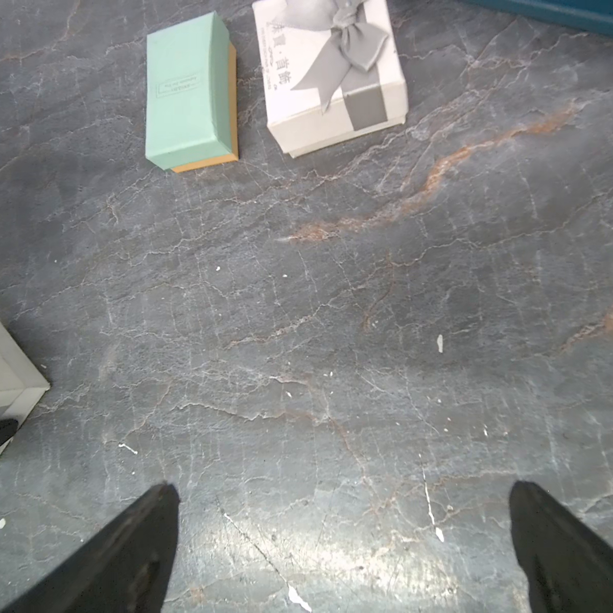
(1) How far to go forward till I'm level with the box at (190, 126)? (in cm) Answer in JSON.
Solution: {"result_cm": 16.1}
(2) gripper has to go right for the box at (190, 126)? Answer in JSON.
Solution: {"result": false}
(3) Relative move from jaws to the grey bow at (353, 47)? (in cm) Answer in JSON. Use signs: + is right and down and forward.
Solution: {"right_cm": 0.2, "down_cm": -11.9, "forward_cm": 14.3}
